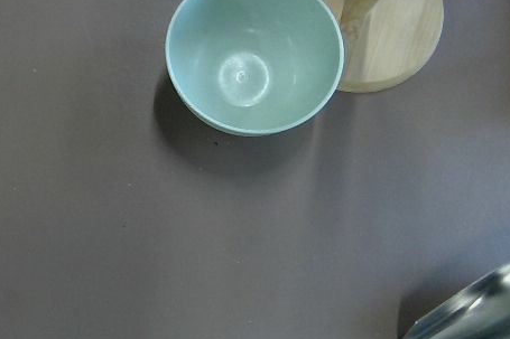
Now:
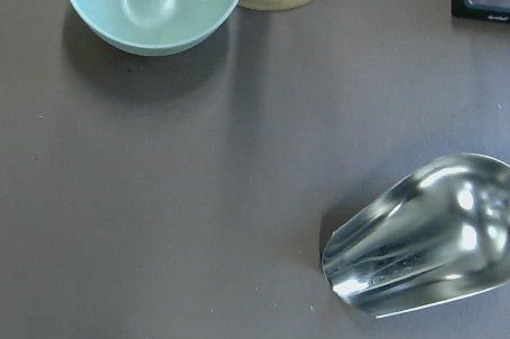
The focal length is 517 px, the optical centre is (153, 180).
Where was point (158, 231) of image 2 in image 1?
[239, 305]
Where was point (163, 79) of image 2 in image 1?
[248, 155]
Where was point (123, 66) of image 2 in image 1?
[211, 140]
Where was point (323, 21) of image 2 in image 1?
[407, 107]
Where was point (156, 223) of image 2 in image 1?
[237, 297]
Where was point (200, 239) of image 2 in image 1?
[280, 316]
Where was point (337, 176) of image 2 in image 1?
[417, 261]
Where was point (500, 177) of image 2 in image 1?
out of view
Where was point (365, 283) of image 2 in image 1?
out of view
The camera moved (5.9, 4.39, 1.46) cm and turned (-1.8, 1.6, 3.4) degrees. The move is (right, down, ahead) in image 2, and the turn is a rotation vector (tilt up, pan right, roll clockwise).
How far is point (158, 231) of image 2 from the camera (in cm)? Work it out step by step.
In image 1: (239, 305)
Lens distortion: small
With the camera's turn undone = (239, 305) rotated by (1.8, -1.6, -3.4) degrees = (230, 283)
Shift in x = 230 − 158 = 72 px
Pixels from centre = 230 − 153 = 77 px
Depth = (focal length × move right − pixels from centre × move ahead) / shift = (517 × 5.9 − 77 × 1.46) / 72 = (3050.3 − 112.42) / 72 = 2937.88 / 72 = 40.8 cm
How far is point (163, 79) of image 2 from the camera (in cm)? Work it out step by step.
In image 1: (248, 155)
Lens distortion: small
With the camera's turn undone = (248, 155) rotated by (1.8, -1.6, -3.4) degrees = (231, 134)
Shift in x = 231 − 163 = 68 px
Pixels from centre = 231 − 153 = 78 px
Depth = (focal length × move right − pixels from centre × move ahead) / shift = (517 × 5.9 − 78 × 1.46) / 68 = (3050.3 − 113.88) / 68 = 2936.42 / 68 = 43.2 cm
